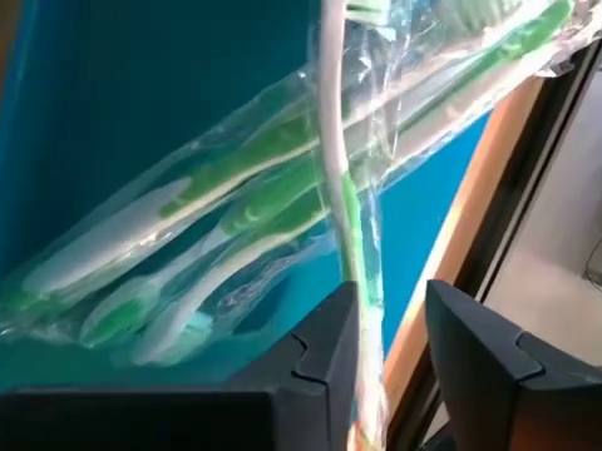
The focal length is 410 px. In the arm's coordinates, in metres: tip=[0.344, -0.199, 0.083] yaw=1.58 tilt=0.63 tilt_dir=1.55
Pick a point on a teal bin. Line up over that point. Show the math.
Teal bin: at (138, 100)
Spot straight below the gripper: (378, 280)
Offset right in the image ≈ -0.045 m
Offset up in the image ≈ 0.048 m
Image right, in the arm's axes = (cos(yaw), sin(yaw)) = (cos(1.58), sin(1.58)) = (-0.009, 1.000)
Image up, in the arm's axes = (-sin(yaw), cos(yaw)) = (-1.000, -0.009)
Move = offset right × image right + offset up × image up = -0.045 × (-0.009, 1.000) + 0.048 × (-1.000, -0.009) = (-0.048, -0.045) m
Target = tip + move = (0.344, -0.199) + (-0.048, -0.045) = (0.296, -0.244) m
Length of the move = √((-0.048)² + (-0.045)²) = 0.066 m
Lined up already (within 0.02 m)? 0.066 ≥ 0.02, so no
